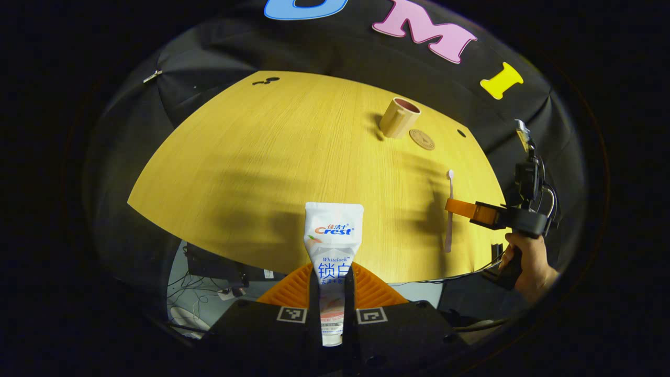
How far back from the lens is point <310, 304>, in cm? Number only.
7.3

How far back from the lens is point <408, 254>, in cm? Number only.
25.2

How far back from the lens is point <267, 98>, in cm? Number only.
39.8

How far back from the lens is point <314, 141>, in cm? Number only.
33.3

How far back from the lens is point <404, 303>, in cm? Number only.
6.5

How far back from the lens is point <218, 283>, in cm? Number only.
64.4

